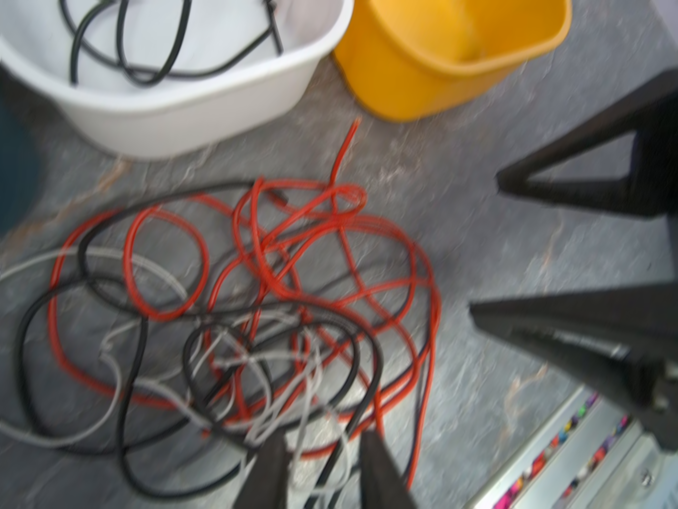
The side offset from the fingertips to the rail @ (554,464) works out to 17.0 centimeters to the right.
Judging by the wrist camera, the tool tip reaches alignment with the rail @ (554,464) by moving down.
